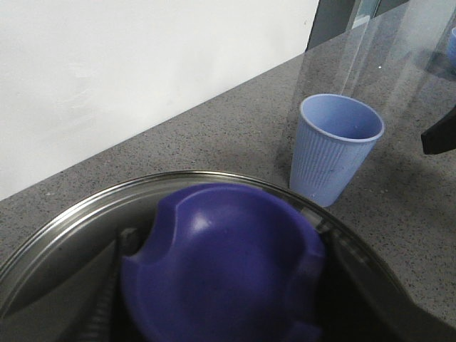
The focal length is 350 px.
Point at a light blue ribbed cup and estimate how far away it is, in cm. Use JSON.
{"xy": [339, 128], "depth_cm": 38.8}
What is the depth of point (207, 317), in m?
0.099
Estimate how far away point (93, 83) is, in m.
0.360
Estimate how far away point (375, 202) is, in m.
0.412
